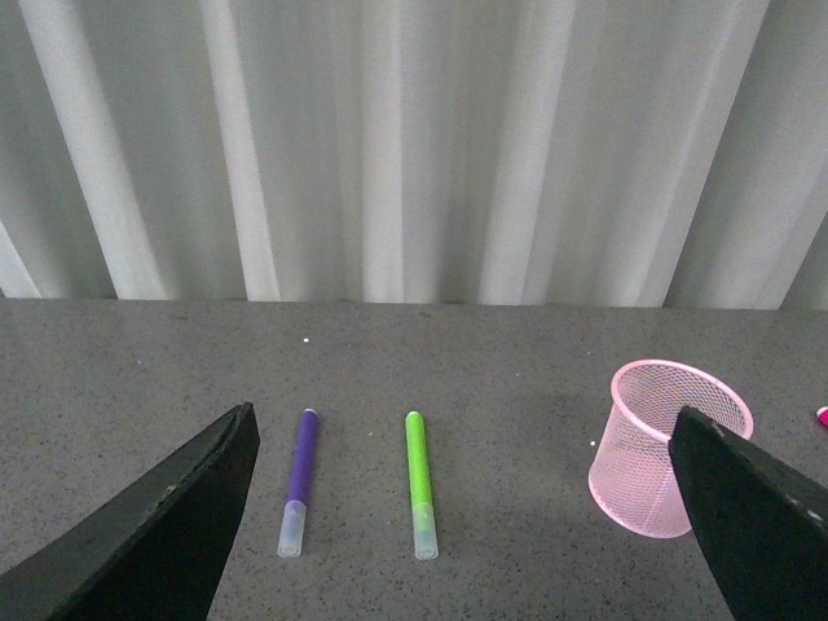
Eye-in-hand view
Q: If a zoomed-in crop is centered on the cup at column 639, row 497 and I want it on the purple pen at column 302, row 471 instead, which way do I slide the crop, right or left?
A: Left
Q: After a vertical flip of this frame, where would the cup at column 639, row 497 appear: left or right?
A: Right
